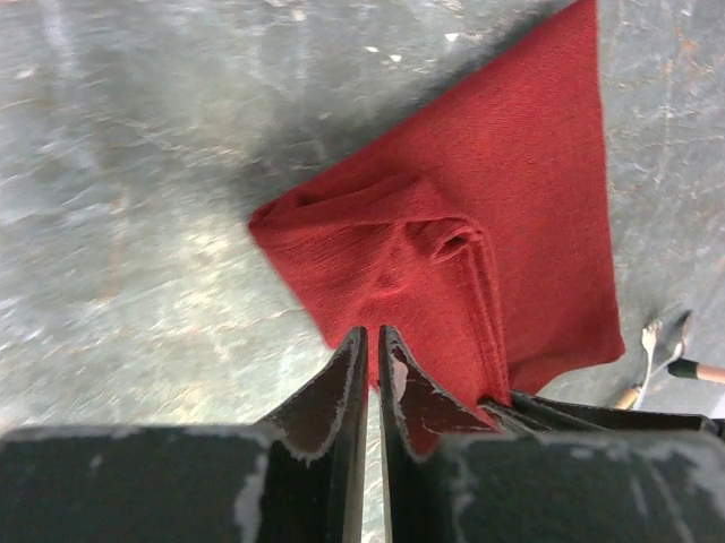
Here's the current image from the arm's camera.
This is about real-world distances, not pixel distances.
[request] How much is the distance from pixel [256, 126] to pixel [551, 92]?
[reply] They're about 5.1 in apart.
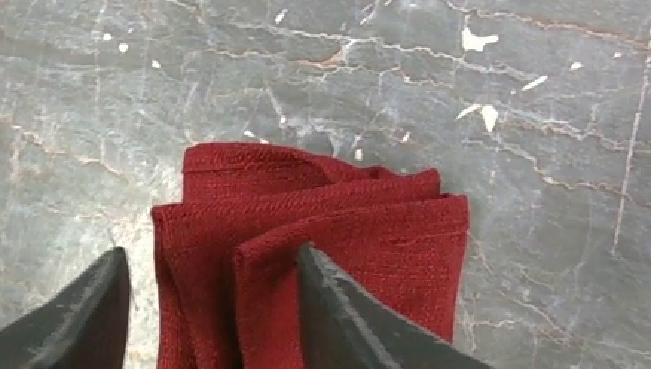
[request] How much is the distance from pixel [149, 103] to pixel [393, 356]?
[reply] They're about 6.1 in apart.
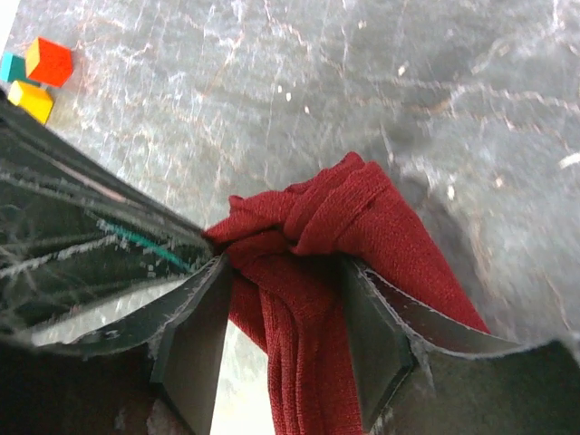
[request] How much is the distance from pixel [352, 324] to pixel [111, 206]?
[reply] They're about 3.3 in apart.
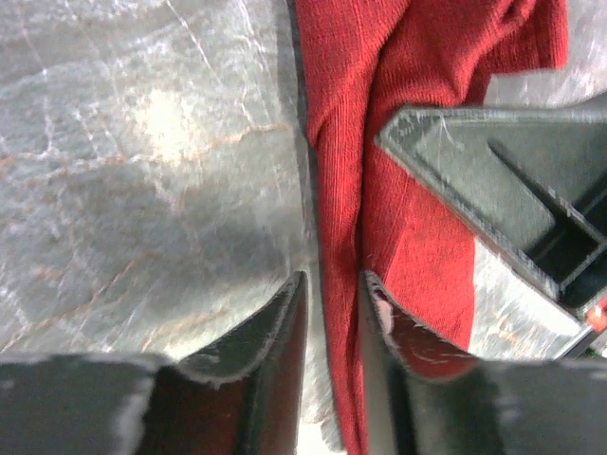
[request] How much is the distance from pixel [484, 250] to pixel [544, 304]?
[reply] They're about 6.0 in apart.
